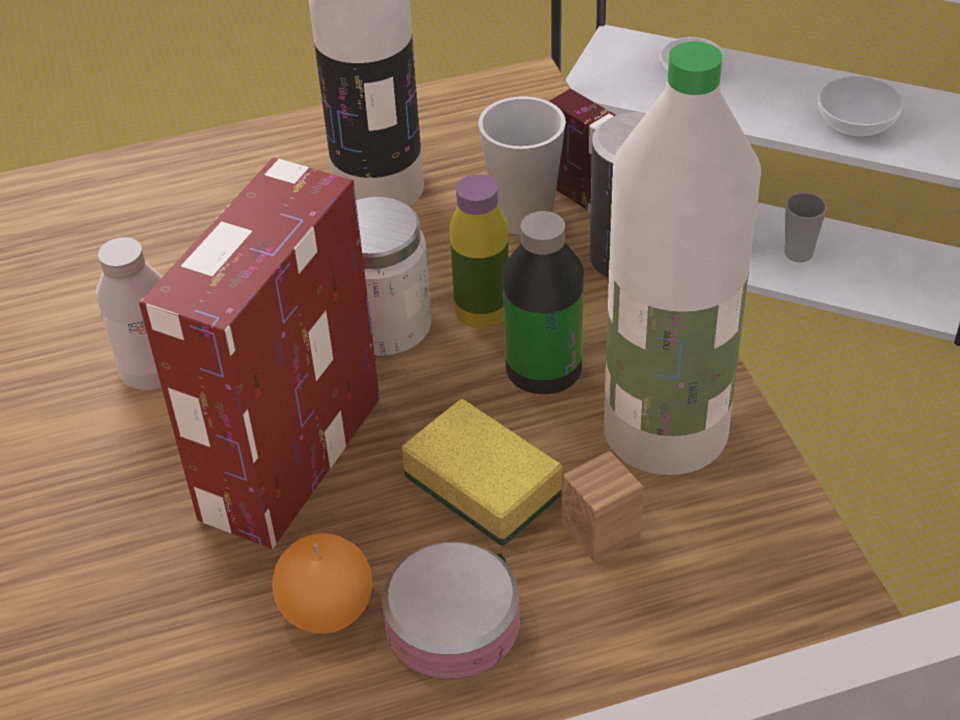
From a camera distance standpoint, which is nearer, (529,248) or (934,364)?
(529,248)

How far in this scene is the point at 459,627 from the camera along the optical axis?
2.984 ft

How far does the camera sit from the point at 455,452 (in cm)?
101.3

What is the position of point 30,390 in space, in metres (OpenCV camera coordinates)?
(-0.333, 0.023, 1.112)

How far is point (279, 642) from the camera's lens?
0.95 m

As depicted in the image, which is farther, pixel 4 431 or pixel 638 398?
pixel 4 431

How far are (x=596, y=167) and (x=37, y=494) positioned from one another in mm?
463

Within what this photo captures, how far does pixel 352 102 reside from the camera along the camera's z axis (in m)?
1.16

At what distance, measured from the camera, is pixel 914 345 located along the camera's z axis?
2392mm

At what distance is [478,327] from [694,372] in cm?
22.8

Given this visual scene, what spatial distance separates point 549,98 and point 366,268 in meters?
0.36

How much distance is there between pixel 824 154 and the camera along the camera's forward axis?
7.379 ft

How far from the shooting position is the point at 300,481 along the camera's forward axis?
3.309 ft

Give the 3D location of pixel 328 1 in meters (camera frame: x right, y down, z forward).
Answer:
(-0.112, -0.265, 1.108)

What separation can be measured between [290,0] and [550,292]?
2309 millimetres

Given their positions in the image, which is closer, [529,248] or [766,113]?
[529,248]

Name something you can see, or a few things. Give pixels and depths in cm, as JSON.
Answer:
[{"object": "block", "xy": [602, 505], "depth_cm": 94.9}, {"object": "jar", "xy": [394, 274], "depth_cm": 106.4}]

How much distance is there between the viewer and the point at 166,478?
1.05m
